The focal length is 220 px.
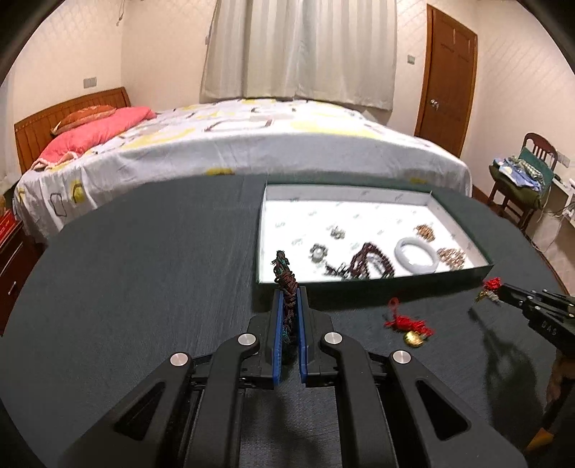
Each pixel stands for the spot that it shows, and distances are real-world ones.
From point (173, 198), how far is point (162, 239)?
0.477 ft

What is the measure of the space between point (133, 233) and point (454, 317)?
0.49 m

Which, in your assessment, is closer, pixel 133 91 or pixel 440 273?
pixel 440 273

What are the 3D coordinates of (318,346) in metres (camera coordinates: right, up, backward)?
(0.011, -0.040, -0.076)

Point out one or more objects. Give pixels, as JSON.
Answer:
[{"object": "dark cord", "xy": [286, 277]}]

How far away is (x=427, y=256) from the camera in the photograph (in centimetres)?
27.7

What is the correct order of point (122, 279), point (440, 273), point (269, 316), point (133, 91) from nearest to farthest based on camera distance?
point (269, 316)
point (440, 273)
point (122, 279)
point (133, 91)

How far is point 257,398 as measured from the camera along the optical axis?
0.468 feet

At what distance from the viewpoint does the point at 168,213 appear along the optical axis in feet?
1.17

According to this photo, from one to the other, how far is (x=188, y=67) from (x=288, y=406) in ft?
7.21

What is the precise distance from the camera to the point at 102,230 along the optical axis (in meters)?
0.31

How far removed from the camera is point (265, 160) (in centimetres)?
52.9

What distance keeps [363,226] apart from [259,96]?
5.591 feet

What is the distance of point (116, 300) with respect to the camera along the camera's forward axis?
0.653ft

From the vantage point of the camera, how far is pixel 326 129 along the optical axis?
567 mm

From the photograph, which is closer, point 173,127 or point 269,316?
point 269,316

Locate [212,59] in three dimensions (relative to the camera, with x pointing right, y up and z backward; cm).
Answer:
(-63.9, 148.5, -127.0)

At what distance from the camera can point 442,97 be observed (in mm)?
1502
